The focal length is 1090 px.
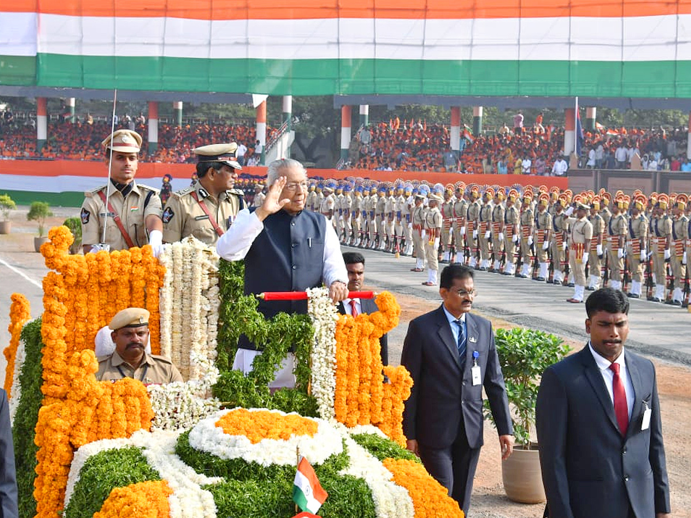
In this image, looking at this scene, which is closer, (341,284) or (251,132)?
(341,284)

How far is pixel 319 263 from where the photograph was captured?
5820mm

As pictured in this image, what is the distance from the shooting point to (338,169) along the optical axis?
4781 cm

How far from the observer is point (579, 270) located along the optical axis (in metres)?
20.9

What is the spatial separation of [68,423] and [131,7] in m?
42.8

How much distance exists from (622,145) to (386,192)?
46.6ft

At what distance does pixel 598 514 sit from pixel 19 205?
4421 cm

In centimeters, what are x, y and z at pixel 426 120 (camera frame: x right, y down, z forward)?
(428, -735, 5772)

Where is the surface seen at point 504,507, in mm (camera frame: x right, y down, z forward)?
(1150, 1799, 7883)

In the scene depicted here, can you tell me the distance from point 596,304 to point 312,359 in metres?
1.52

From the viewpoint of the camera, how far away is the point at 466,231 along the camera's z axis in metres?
27.2

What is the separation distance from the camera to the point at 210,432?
4.82 metres

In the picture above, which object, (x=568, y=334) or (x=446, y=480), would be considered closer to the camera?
(x=446, y=480)

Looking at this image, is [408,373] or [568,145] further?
[568,145]

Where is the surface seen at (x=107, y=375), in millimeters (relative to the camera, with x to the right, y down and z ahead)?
(-1277, 625, 5852)

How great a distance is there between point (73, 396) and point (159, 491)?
88 centimetres

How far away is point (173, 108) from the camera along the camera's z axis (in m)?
56.3

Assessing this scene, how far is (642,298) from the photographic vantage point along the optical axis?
21516mm

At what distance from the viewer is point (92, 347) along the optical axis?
607 cm

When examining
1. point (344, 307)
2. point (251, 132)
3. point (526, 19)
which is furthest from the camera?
point (251, 132)

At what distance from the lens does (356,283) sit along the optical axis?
795cm

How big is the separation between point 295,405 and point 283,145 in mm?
45074

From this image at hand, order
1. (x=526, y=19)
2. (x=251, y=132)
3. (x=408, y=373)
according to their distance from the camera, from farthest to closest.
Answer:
1. (x=251, y=132)
2. (x=526, y=19)
3. (x=408, y=373)
